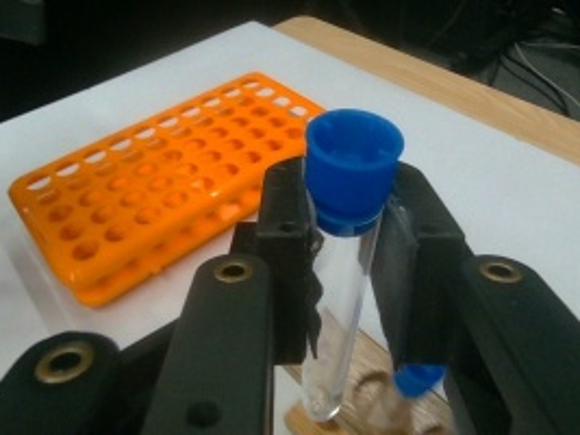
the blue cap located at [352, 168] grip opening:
0.5in
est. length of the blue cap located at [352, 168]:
0.8in
